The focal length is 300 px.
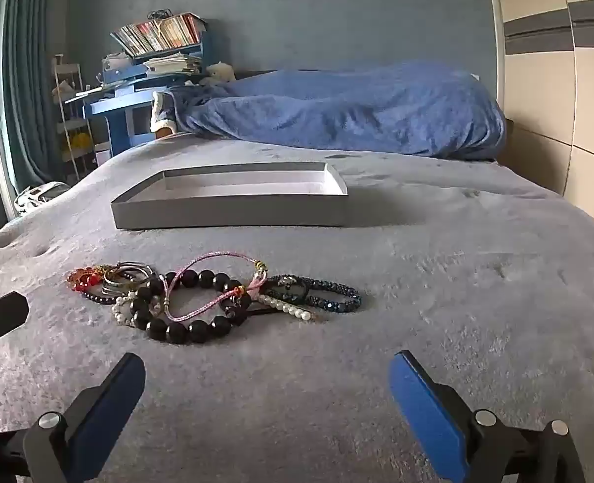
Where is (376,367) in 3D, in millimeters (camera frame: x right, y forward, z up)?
(47, 158, -70)

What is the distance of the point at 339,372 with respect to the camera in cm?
15.6

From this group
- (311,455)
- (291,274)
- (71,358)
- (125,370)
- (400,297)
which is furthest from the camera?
(291,274)

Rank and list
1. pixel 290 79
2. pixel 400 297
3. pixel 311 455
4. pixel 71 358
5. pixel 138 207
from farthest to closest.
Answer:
pixel 290 79
pixel 138 207
pixel 400 297
pixel 71 358
pixel 311 455

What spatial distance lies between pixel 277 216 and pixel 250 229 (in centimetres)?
3.3

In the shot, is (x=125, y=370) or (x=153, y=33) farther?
(x=153, y=33)

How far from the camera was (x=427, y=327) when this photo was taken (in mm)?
190

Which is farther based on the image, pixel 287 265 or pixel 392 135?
pixel 392 135

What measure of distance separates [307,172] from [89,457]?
49.2 centimetres

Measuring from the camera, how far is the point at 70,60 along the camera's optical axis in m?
1.573

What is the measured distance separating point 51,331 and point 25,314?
0.254 feet

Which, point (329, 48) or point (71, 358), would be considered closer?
point (71, 358)

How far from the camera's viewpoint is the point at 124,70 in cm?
153.8

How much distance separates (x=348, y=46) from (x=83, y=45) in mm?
1933

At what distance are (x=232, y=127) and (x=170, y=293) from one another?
1.004m

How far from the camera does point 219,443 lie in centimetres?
11.0

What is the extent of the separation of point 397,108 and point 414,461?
1.163 metres

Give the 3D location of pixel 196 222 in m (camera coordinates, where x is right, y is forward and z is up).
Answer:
(-0.116, 0.341, 0.024)

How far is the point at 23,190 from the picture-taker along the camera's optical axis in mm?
1344

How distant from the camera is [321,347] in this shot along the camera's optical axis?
174 millimetres

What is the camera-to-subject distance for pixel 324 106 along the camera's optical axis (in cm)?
105.8

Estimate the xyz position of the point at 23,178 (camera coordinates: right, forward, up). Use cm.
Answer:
(-172.6, 133.7, 47.6)

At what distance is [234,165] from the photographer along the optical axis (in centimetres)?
49.9
